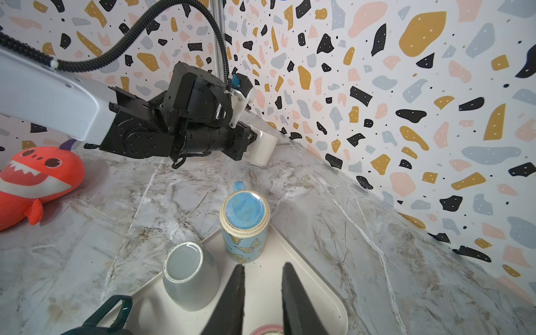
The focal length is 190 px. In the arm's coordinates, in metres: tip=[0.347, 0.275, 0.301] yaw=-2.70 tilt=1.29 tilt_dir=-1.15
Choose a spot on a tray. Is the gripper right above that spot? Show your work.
Tray: pixel (157, 316)
Spot straight below the gripper: below the image
Offset right in the image ≈ -0.151 m
Offset up in the image ≈ 0.031 m
Image right, in the arm's axes = (cos(yaw), sin(yaw)) = (cos(-2.70), sin(-2.70)) = (-0.904, -0.427)
Image up, in the arm's axes = (-sin(yaw), cos(yaw)) = (0.427, -0.904)
Move = offset right · image right + offset up · image up = -0.151 · (-0.904, -0.427) + 0.031 · (0.427, -0.904) = (0.150, 0.036) m
New position = tip + move = (0.347, 0.275) + (0.150, 0.036) = (0.497, 0.311) m
Distance to move = √(0.150² + 0.036²) = 0.154 m
Lined up (within 0.02 m)? 0.154 ≥ 0.02, so no
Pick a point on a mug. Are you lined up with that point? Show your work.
Mug: pixel (190, 277)
Spot straight below the gripper: below the image
Offset right in the image ≈ -0.085 m
Offset up in the image ≈ 0.054 m
Image right, in the arm's axes = (cos(yaw), sin(yaw)) = (cos(-2.70), sin(-2.70)) = (-0.904, -0.427)
Image up, in the arm's axes = (-sin(yaw), cos(yaw)) = (0.427, -0.904)
Move = offset right · image right + offset up · image up = -0.085 · (-0.904, -0.427) + 0.054 · (0.427, -0.904) = (0.100, -0.013) m
New position = tip + move = (0.347, 0.275) + (0.100, -0.013) = (0.447, 0.262) m
Distance to move = √(0.100² + (-0.013)²) = 0.101 m
Lined up (within 0.02 m)? 0.101 ≥ 0.02, so no
